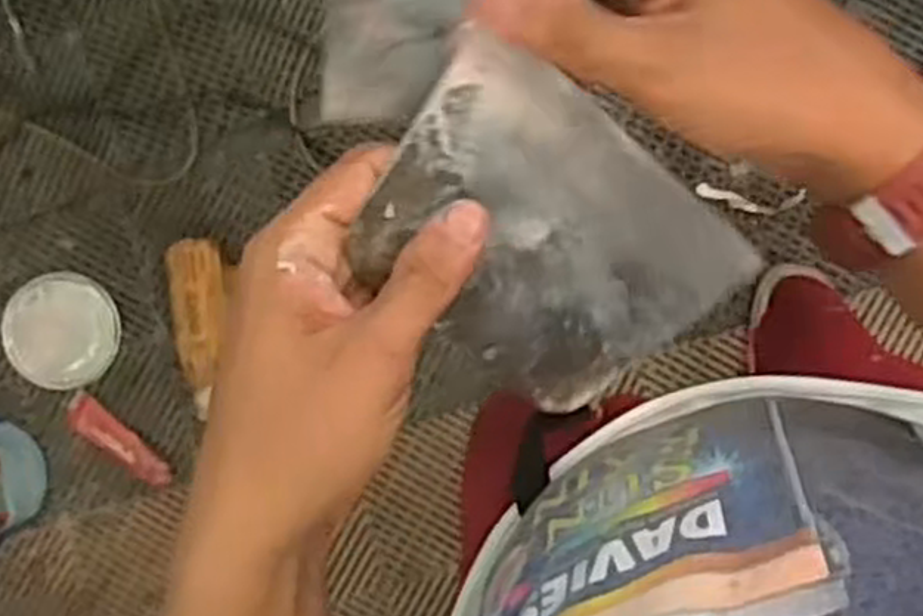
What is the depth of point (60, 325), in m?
1.516
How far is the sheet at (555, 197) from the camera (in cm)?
41.1
